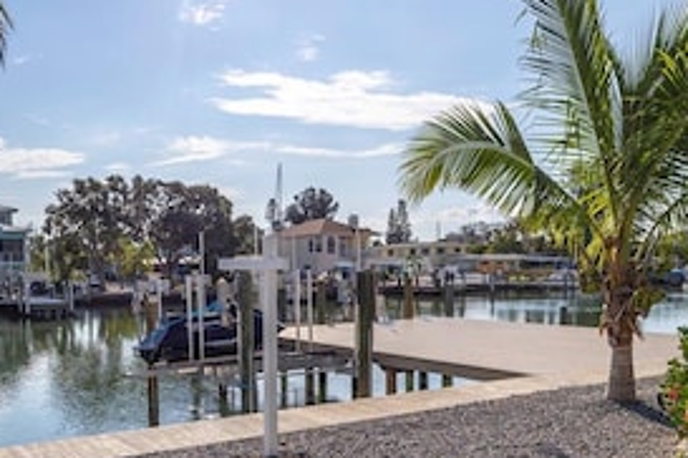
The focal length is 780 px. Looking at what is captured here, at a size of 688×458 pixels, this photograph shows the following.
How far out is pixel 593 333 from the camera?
634 inches

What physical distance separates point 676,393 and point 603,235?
2266 mm

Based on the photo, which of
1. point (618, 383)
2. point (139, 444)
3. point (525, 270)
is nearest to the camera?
point (139, 444)

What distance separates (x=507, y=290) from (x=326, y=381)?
125 ft

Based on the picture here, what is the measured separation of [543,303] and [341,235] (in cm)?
2281

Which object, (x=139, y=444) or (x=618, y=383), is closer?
(x=139, y=444)

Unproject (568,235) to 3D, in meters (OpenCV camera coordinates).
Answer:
(2.13, 0.11, 8.16)

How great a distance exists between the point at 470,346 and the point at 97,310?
29939 millimetres

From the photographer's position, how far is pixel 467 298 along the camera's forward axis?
48.3m

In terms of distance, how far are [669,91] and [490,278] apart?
1981 inches

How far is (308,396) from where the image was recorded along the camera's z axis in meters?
15.7

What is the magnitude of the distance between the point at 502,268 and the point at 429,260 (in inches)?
351

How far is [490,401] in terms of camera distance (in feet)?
26.1

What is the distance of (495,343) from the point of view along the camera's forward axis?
15.6 meters

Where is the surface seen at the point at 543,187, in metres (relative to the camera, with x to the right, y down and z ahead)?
(1.81, -0.34, 7.84)

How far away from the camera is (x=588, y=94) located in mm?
7319

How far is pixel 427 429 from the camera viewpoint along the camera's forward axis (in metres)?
6.61

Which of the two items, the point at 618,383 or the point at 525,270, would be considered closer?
the point at 618,383

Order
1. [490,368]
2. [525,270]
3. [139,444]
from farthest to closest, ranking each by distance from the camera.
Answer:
[525,270] → [490,368] → [139,444]

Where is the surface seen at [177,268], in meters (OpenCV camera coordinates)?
(-12.40, 2.99, 56.83)

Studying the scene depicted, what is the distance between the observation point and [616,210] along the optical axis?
743 centimetres

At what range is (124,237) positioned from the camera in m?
52.9

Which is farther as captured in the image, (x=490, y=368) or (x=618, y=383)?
(x=490, y=368)
